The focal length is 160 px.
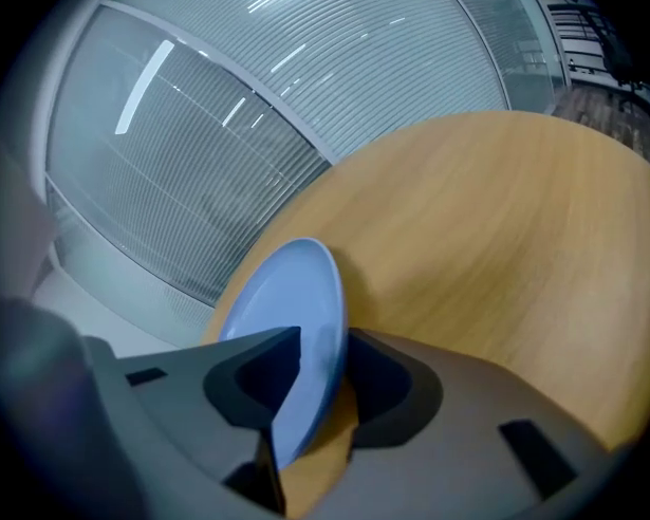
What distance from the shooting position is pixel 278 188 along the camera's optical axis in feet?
1.86

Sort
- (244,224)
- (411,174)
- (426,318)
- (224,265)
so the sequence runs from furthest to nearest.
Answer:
1. (224,265)
2. (244,224)
3. (411,174)
4. (426,318)

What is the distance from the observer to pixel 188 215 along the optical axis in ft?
1.82

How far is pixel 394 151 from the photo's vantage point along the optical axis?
211 millimetres

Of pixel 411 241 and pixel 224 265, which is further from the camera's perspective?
pixel 224 265

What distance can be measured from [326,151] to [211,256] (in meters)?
0.70

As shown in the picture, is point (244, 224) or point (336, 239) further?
point (244, 224)

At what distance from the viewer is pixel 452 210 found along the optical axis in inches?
3.79

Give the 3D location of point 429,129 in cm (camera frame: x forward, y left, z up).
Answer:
(17.5, -16.3, 20.2)

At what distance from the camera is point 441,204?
10.7 centimetres

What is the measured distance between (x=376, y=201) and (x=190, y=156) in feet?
2.27

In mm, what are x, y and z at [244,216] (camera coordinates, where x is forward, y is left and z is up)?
(611, 336, 181)

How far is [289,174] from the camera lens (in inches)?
21.34

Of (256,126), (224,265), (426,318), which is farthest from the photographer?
(224,265)

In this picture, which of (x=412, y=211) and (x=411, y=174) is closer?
(x=412, y=211)

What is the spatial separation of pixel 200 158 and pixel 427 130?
0.70 metres

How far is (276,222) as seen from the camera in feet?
1.77

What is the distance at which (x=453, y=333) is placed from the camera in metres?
0.06

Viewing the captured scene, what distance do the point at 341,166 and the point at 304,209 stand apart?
15.0 centimetres

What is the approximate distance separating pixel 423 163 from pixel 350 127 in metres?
0.47

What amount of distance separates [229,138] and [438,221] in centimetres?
65.7

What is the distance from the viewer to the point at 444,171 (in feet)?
0.39

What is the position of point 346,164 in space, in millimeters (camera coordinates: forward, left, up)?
(349, -51, 233)
